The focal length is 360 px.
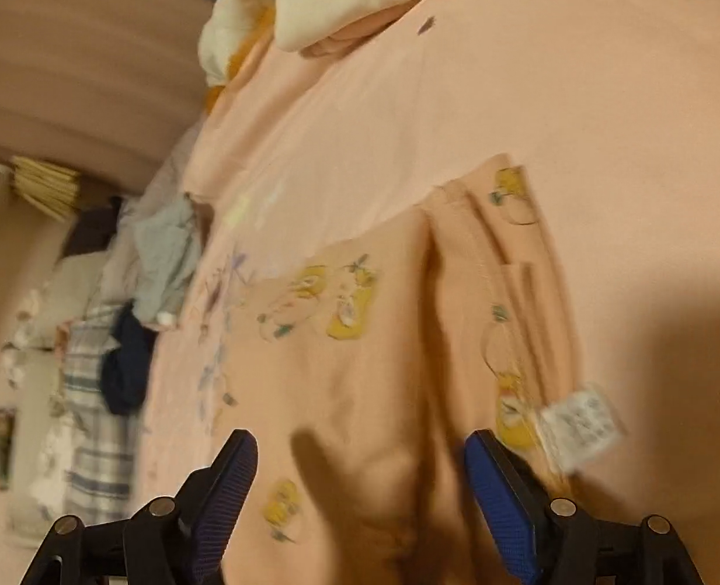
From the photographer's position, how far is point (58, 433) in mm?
673

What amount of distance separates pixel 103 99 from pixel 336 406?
5.245 ft

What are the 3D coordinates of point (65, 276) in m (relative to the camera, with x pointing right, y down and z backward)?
(-1.153, -0.110, -1.062)

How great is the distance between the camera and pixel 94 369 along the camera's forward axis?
2.559 feet

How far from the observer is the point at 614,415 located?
3.16 inches

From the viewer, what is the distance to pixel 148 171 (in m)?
1.358

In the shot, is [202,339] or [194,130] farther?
[194,130]

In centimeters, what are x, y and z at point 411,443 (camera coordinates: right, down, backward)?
(1.6, 4.7, -10.5)

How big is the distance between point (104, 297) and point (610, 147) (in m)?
1.130

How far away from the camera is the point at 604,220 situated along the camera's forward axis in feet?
0.340

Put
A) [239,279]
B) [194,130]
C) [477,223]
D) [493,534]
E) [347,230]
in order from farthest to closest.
[194,130], [239,279], [347,230], [477,223], [493,534]

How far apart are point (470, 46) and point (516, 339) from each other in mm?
208

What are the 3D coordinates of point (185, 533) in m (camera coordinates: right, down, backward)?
(-0.039, 0.051, -0.058)

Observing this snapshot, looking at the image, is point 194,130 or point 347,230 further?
point 194,130

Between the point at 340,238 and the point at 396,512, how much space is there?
0.178m

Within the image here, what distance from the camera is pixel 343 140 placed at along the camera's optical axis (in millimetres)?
293

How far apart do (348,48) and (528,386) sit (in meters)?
0.452

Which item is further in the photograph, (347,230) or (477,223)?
(347,230)

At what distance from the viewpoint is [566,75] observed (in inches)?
5.19

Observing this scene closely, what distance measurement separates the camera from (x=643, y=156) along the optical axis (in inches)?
3.74

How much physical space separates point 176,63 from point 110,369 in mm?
1084

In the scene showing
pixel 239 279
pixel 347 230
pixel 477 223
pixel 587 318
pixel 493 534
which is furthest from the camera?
pixel 239 279

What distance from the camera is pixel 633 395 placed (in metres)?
0.078
